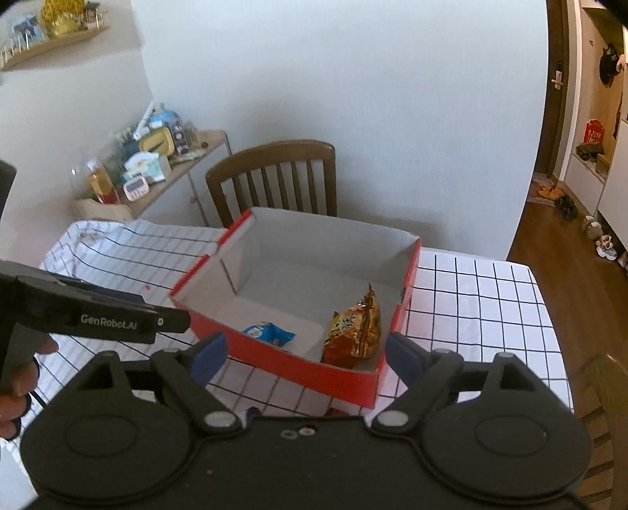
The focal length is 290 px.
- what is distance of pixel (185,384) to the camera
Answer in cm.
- 6.9 centimeters
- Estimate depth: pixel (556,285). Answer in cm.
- 125.2 centimeters
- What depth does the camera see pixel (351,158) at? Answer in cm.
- 108.0 centimeters
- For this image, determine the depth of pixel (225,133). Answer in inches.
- 43.9 inches
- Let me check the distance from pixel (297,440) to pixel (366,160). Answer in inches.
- 44.7 inches
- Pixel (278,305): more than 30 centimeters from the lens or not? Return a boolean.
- True
